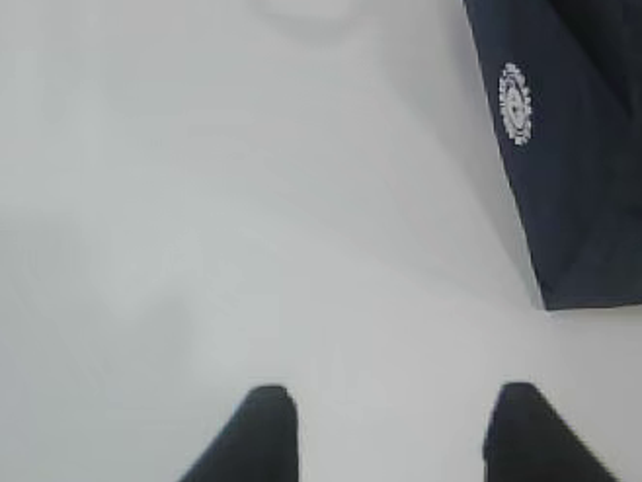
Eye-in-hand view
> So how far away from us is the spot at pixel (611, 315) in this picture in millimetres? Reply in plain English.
About 404mm.
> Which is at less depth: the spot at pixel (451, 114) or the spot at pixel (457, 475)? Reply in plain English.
The closer one is the spot at pixel (457, 475).
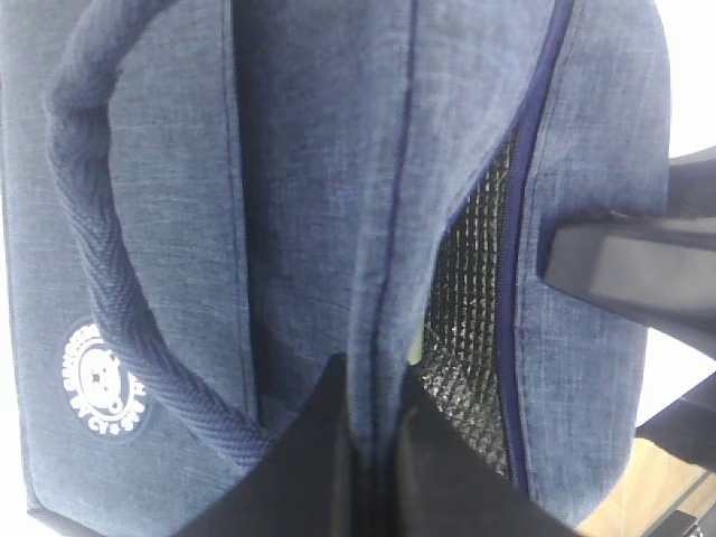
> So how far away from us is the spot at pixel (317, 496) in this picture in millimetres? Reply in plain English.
About 69mm.
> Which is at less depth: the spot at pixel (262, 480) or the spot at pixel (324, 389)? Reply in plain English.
The closer one is the spot at pixel (262, 480).
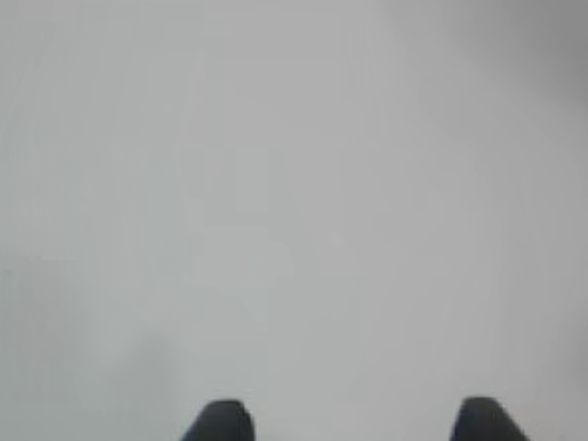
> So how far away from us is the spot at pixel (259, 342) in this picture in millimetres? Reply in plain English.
About 396mm.
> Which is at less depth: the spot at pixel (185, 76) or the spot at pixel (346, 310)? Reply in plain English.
The closer one is the spot at pixel (346, 310).
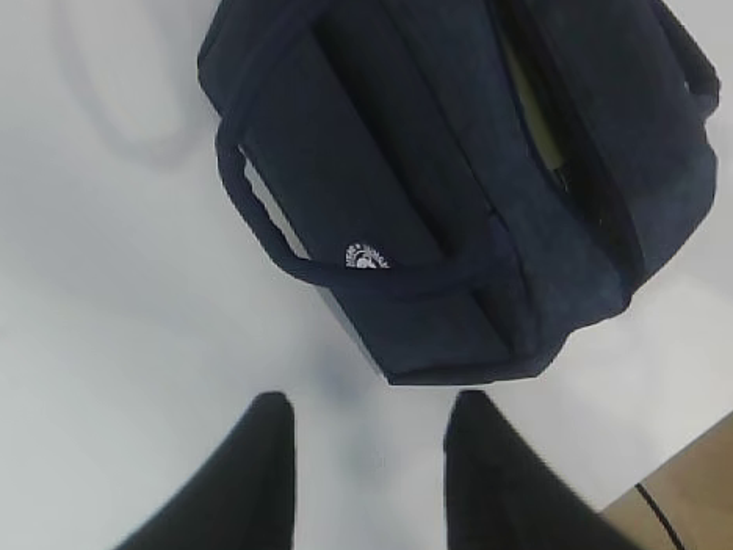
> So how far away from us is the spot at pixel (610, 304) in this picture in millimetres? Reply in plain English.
About 315mm.
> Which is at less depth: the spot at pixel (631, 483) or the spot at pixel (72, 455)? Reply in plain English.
The closer one is the spot at pixel (72, 455).
